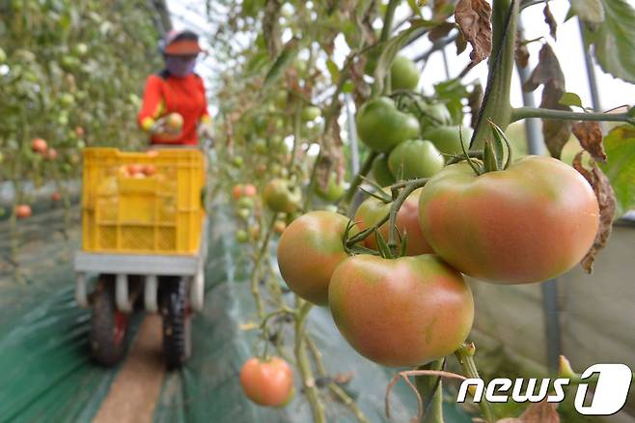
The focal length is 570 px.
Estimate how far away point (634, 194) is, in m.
0.449
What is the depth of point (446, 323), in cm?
35.8
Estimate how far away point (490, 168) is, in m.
0.353
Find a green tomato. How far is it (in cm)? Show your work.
Pixel: (384, 125)
Edge pixels: (355, 117), (418, 133)
Span in the image = √((418 − 355)² + (133 − 117)²) = 65 px
Physical span ≈ 5.8 cm
Distance = focal length × physical span / span in the image = 570 × 5.8 / 65 = 50.9 cm
